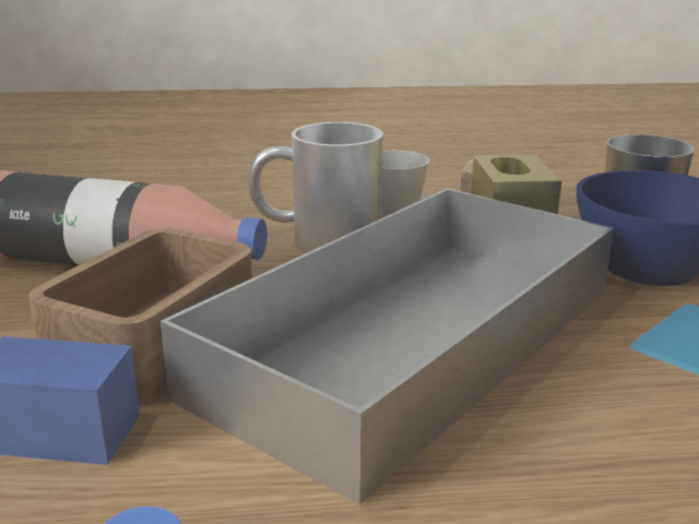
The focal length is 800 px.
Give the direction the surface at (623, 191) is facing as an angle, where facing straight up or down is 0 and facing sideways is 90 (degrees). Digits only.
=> 71
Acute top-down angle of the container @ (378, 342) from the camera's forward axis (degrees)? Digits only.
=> 39
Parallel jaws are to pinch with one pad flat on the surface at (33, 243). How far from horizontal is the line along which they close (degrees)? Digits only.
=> 14
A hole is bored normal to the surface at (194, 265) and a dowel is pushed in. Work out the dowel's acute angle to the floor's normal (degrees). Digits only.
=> 90
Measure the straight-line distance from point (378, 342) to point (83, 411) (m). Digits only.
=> 0.192
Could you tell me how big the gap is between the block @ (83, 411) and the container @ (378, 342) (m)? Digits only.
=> 0.019
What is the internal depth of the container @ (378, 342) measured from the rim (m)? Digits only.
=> 0.049
